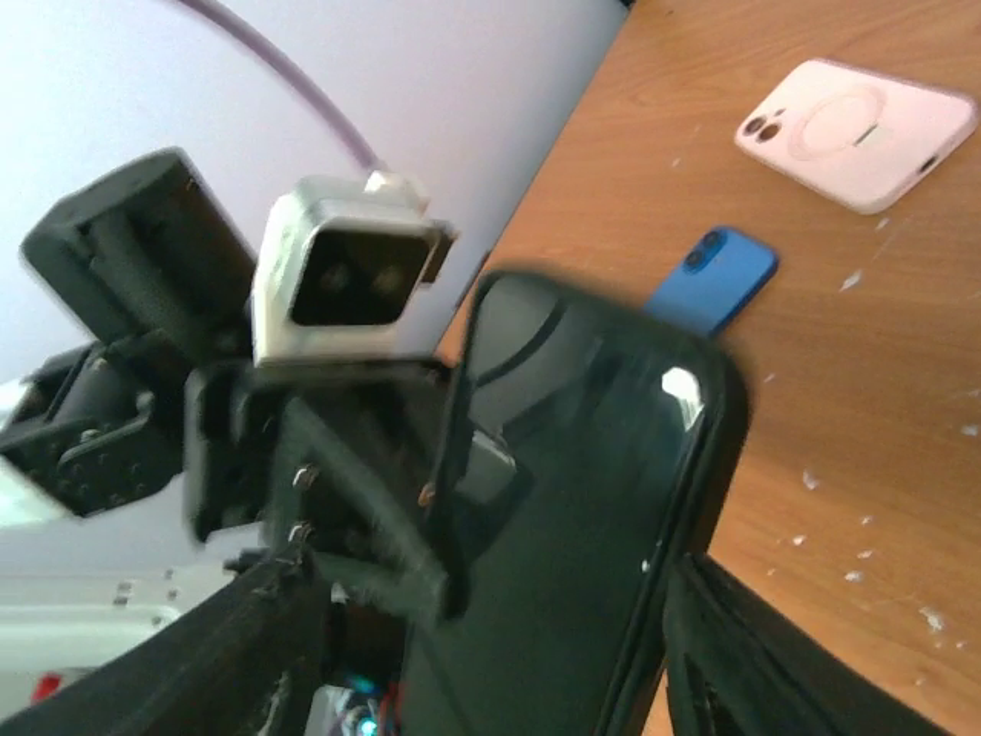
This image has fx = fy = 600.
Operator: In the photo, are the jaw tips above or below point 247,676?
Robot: above
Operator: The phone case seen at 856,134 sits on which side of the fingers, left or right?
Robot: right
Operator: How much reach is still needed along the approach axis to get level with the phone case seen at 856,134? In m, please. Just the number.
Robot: 0.328
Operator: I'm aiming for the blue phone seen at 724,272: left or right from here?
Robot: right
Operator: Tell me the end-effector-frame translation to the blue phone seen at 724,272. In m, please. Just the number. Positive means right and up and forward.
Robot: 0.154, -0.060, 0.324
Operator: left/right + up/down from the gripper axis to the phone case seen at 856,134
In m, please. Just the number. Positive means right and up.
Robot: 0.222, 0.029
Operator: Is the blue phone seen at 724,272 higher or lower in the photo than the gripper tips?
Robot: higher
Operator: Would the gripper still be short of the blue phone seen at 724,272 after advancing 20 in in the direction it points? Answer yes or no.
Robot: no
